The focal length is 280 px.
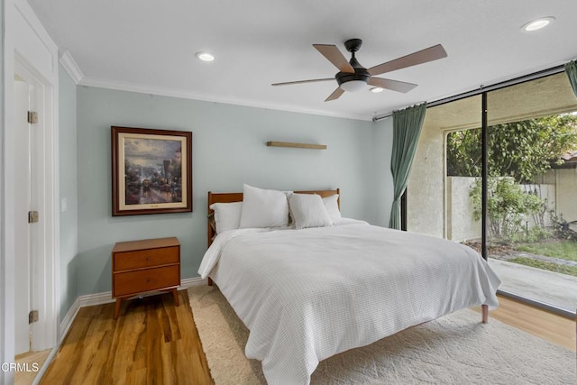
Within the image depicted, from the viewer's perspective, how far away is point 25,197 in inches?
81.3

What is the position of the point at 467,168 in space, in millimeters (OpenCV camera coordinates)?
(2415, -328, 3729)

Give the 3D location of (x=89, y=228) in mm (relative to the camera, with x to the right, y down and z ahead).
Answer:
(-2158, 392, 3000)

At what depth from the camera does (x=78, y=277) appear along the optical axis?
2.96 meters

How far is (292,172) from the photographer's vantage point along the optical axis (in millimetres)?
4129

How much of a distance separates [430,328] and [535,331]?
2.99 ft

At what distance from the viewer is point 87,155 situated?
2.97m

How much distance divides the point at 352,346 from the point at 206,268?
1.70 metres

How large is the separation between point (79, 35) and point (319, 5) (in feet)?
6.09

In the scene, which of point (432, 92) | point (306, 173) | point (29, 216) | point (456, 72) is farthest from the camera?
point (306, 173)

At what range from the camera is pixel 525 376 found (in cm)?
185

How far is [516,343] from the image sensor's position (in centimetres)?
223

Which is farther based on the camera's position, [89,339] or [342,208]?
[342,208]

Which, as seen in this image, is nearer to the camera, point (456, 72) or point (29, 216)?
point (29, 216)

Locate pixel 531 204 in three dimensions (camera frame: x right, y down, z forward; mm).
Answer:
(2755, 133, 3133)

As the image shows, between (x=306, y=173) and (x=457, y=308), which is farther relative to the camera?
(x=306, y=173)

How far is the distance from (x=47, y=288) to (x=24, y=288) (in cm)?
13

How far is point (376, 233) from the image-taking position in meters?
3.00

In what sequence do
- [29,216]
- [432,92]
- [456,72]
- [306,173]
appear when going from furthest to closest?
1. [306,173]
2. [432,92]
3. [456,72]
4. [29,216]

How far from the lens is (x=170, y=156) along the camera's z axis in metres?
3.30

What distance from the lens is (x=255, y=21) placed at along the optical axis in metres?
1.95

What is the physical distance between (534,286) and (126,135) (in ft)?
16.0

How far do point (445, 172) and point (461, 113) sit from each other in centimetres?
85
